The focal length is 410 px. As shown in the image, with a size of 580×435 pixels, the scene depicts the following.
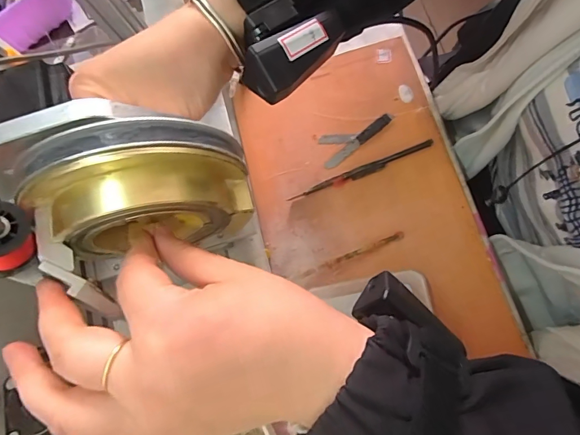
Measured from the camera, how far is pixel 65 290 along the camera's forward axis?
8.24 inches

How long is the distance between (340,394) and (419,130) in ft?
0.885

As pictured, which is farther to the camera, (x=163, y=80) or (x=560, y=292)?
(x=560, y=292)

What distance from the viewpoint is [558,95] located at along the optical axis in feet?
0.759

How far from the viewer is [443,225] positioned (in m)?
0.355

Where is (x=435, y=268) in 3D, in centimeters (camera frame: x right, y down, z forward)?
(12.5, 4.4, 34.4)

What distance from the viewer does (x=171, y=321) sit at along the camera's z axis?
0.167 meters

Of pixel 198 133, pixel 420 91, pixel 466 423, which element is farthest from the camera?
pixel 420 91

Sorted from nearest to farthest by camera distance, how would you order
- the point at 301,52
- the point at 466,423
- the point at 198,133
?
the point at 466,423 → the point at 198,133 → the point at 301,52

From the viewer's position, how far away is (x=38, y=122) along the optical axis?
0.195 metres

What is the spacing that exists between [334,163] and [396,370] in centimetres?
23.5

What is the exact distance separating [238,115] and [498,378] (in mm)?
314

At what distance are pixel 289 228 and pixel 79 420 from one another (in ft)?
0.755

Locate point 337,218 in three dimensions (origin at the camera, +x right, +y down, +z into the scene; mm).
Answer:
(44, 0, 373)

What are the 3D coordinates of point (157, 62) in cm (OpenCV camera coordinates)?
(-7.4, -8.7, 22.9)

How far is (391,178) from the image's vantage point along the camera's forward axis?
37.4 centimetres

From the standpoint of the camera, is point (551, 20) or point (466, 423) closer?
point (466, 423)

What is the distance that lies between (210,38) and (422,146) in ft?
0.715

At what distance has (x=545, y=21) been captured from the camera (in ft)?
0.739

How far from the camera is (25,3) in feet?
1.390

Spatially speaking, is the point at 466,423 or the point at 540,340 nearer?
the point at 466,423

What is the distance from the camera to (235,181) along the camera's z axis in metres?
0.253

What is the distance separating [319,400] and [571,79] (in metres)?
0.224
